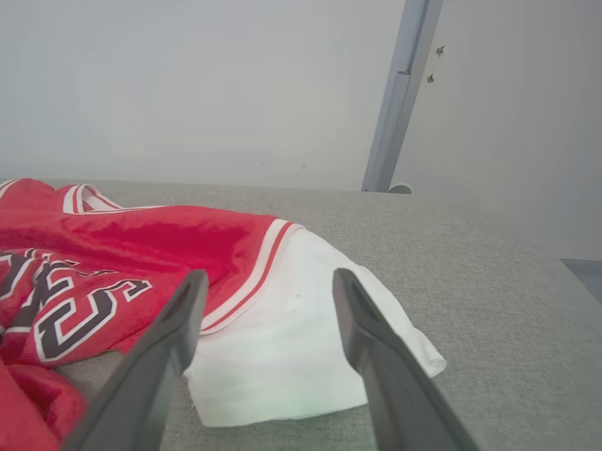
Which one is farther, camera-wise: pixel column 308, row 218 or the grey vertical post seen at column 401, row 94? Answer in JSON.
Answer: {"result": "grey vertical post seen at column 401, row 94"}
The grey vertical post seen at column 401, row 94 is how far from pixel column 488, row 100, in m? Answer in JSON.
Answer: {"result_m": 0.144}
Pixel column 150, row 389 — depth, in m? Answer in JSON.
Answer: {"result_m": 0.061}
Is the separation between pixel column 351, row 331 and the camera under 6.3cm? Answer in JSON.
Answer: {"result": false}
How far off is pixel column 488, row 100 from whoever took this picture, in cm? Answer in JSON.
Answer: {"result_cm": 51.3}
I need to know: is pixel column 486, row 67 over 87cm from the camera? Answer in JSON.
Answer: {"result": false}
